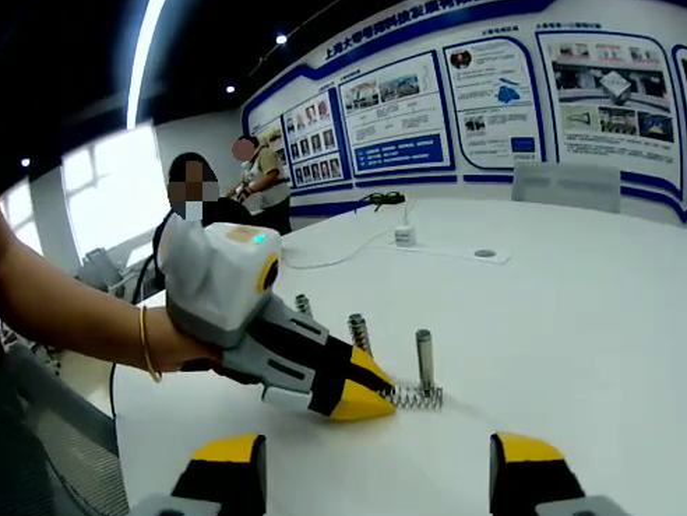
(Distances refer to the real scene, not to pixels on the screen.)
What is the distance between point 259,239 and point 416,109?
2546 millimetres

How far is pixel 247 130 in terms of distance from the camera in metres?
4.549

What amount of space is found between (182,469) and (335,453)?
13.8 centimetres

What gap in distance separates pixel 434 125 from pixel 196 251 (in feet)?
8.154

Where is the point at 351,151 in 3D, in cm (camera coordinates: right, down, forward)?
(5.9, -114.9, 302.9)

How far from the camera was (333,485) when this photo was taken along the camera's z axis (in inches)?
5.84

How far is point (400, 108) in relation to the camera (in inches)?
94.07

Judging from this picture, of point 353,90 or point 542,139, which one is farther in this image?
point 353,90

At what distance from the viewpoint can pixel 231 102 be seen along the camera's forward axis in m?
4.537

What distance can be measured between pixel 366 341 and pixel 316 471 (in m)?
0.120

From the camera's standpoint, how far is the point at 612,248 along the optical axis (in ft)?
1.312

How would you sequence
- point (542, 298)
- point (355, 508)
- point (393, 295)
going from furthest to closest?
1. point (393, 295)
2. point (542, 298)
3. point (355, 508)

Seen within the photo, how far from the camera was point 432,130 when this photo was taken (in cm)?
225.1

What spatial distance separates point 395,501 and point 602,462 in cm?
14.1

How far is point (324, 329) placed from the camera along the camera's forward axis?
0.782ft

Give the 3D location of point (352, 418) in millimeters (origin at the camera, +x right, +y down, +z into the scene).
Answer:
(4, 117, 192)

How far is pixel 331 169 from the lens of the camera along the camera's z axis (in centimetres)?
337.3

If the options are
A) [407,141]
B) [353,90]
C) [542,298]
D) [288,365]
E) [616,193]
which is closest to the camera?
[288,365]

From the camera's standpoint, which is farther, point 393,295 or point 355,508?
point 393,295

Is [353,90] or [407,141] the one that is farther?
[353,90]

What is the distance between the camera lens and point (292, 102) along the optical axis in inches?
135.84

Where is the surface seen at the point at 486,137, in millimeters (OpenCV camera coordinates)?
(1044, -956, 1918)

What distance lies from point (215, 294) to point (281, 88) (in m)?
4.191
